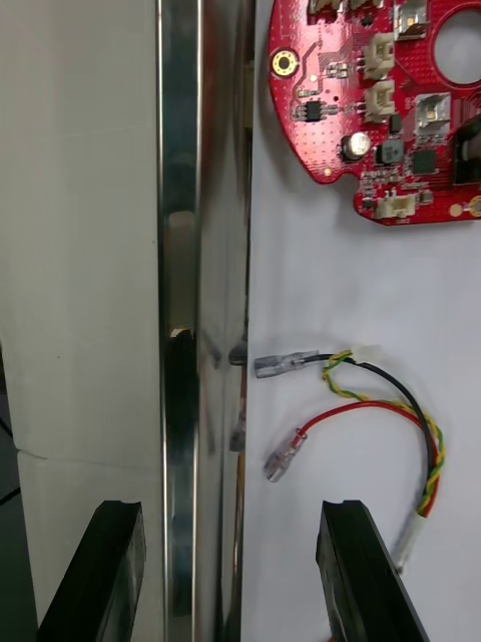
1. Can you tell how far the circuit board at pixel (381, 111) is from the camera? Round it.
Estimated at 10 centimetres.
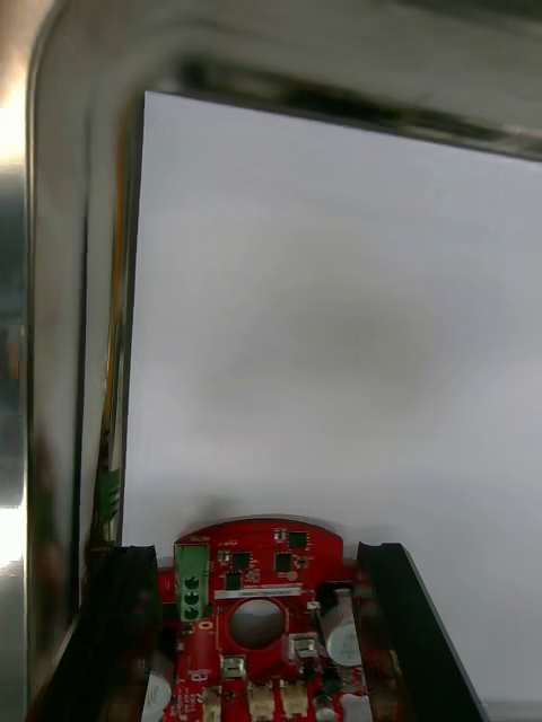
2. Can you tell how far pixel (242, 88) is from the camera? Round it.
Estimated at 10 centimetres.
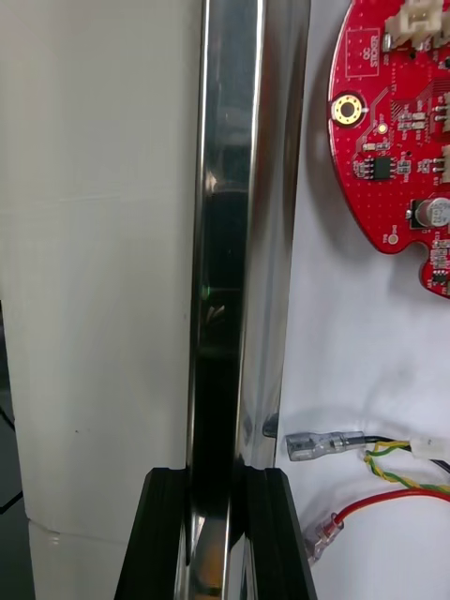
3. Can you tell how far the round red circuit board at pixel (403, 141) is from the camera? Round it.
Estimated at 9 centimetres.
